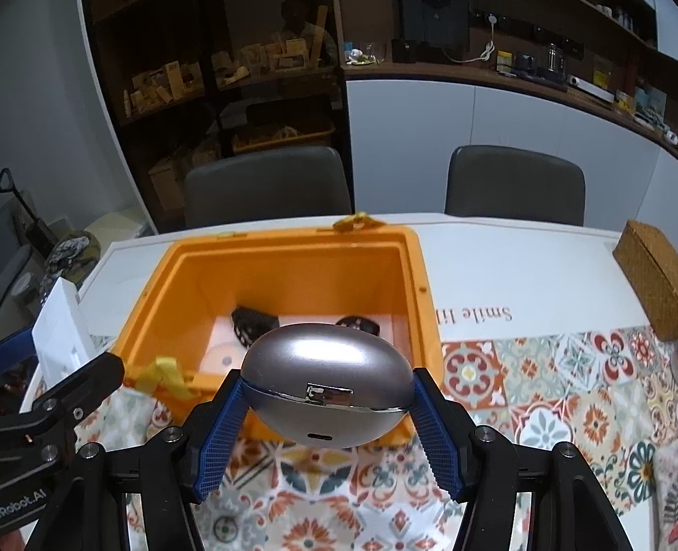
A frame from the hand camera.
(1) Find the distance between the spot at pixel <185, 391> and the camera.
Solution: Roughly 20.1 cm from the viewpoint.
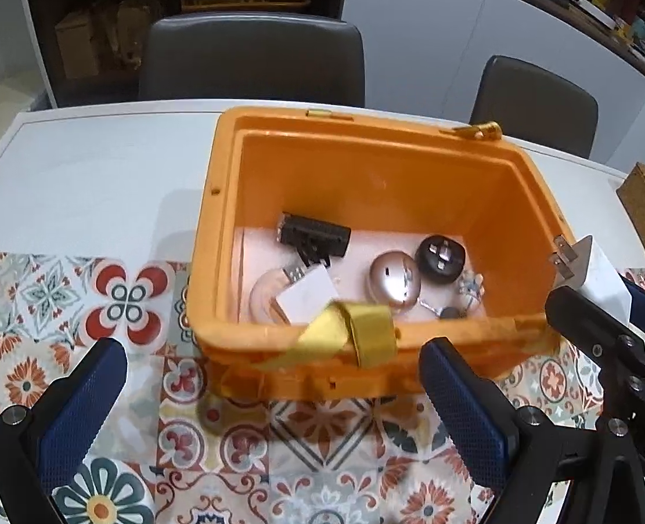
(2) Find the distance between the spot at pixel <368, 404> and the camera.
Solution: Roughly 29.8 cm from the viewpoint.
